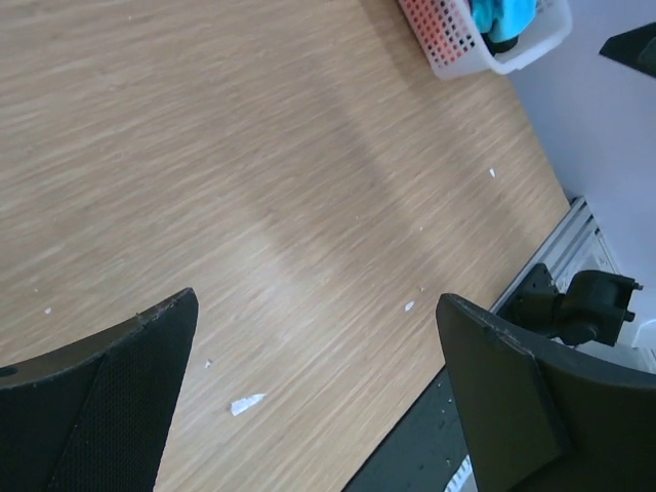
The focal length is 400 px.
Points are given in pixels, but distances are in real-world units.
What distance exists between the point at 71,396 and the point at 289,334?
0.346m

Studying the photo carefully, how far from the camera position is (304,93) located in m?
0.467

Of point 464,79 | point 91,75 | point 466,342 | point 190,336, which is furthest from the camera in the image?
point 464,79

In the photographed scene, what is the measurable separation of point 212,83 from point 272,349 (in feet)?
0.909

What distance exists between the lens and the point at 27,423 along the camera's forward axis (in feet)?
0.206

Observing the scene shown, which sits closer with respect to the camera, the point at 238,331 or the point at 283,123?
the point at 238,331

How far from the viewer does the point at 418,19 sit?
54.9 centimetres

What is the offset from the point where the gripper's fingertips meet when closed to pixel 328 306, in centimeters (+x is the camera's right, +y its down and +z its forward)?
(0.3, 4.6, 29.3)

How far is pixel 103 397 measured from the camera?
0.084 metres

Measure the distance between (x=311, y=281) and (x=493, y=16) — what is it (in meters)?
0.434

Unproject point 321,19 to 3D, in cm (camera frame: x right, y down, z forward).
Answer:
(-1.0, -28.3, 49.6)

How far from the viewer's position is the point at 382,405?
1.510 ft

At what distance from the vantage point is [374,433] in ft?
1.473

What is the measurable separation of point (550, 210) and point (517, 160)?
4.49 inches

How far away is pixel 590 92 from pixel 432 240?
403 millimetres

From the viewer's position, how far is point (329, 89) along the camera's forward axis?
0.487m

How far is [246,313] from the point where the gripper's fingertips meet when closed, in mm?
261

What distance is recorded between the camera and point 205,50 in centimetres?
41.2

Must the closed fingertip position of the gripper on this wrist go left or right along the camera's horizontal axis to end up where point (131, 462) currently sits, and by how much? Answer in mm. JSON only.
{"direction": "left", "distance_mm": 45}

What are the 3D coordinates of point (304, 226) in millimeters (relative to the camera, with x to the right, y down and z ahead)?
(-26, -24, 442)

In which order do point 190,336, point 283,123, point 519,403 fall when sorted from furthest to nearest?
1. point 283,123
2. point 190,336
3. point 519,403

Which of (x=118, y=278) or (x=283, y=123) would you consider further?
(x=283, y=123)

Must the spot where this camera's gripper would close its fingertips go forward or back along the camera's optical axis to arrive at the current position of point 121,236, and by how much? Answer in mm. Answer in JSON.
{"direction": "forward", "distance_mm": 198}

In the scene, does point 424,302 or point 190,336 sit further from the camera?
point 424,302

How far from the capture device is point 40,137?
32.7 cm

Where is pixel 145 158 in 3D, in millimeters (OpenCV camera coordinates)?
(-168, -82, 366)

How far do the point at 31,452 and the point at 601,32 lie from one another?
79.8 centimetres
